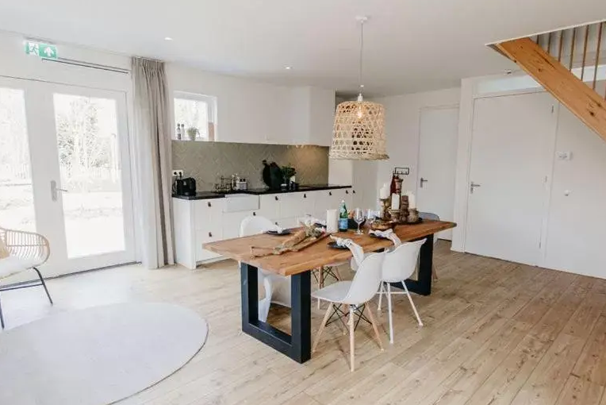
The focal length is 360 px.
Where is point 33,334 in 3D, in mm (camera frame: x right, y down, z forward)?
(-2021, 999, 2922)

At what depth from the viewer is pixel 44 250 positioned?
3.68 metres

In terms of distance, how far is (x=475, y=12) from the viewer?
2641mm

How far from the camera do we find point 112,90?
4.37 m

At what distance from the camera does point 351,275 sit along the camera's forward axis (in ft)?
13.9

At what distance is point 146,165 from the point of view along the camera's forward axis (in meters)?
4.45

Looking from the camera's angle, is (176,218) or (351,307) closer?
(351,307)

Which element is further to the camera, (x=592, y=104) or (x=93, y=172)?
(x=93, y=172)

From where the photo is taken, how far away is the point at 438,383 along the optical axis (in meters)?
2.20

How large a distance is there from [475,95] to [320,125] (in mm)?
2359

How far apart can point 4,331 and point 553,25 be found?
500 cm

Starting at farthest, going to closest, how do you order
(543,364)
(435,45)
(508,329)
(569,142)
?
(569,142), (435,45), (508,329), (543,364)

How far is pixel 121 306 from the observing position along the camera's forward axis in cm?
341

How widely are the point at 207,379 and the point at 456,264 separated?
3.53 metres

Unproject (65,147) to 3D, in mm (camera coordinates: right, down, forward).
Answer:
(-2573, -604, 4179)

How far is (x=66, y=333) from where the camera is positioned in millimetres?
2940

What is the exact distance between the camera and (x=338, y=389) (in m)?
2.17

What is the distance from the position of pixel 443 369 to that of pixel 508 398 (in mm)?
404

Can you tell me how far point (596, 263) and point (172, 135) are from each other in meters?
5.38

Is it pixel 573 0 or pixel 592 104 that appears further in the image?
pixel 592 104

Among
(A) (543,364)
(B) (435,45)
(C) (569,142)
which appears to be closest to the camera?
(A) (543,364)

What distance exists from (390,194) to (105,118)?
340 centimetres

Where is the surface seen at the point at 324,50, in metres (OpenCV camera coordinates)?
(0.23, -1.59, 3.75)
